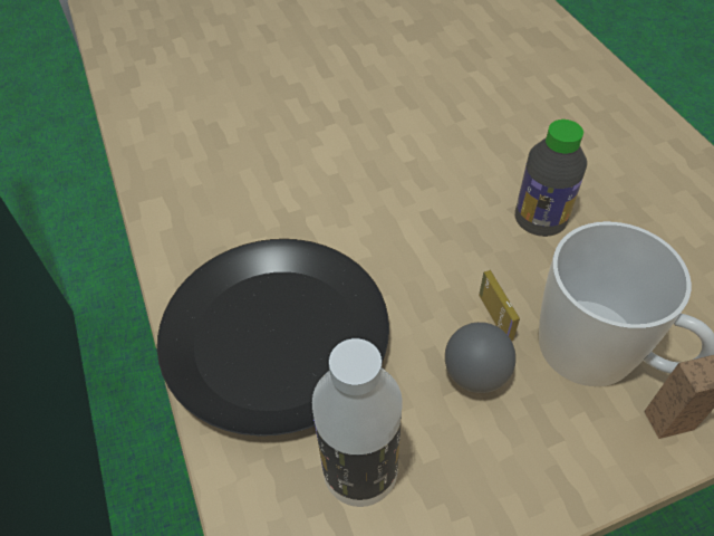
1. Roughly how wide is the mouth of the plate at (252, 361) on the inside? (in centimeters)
~19.5 centimeters.
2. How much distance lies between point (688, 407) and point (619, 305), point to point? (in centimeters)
~12.0 centimeters.
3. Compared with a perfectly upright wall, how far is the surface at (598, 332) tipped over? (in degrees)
~1°.
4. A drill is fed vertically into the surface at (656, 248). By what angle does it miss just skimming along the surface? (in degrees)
~1°.
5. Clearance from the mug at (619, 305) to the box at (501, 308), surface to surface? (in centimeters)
~1.7 centimeters.
